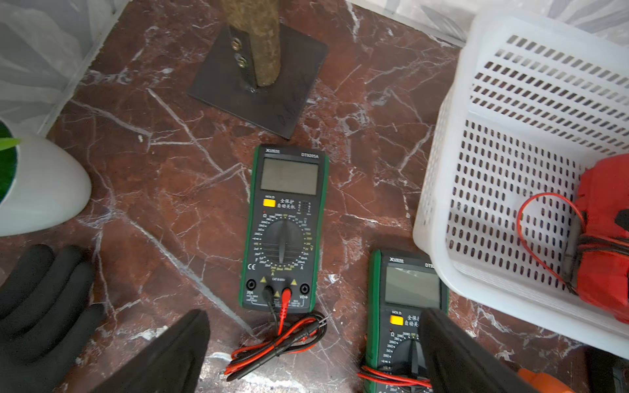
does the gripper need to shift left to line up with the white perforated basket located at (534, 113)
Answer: No
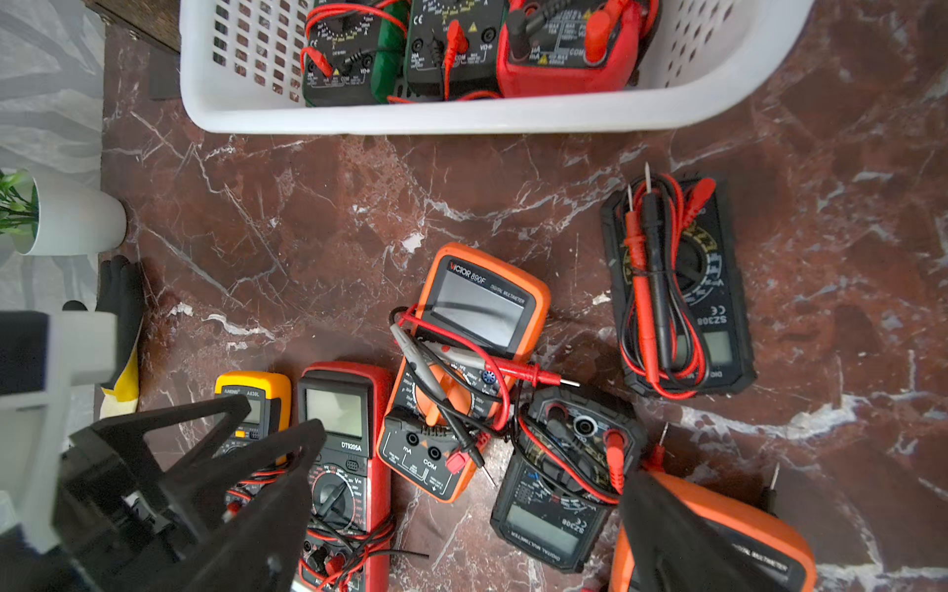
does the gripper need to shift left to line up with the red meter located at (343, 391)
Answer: Yes
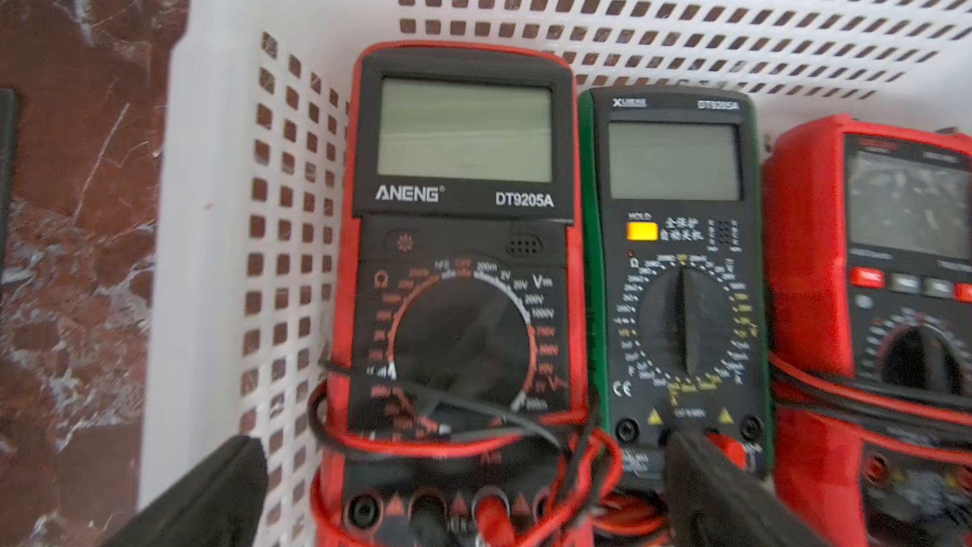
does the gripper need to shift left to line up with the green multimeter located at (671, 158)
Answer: No
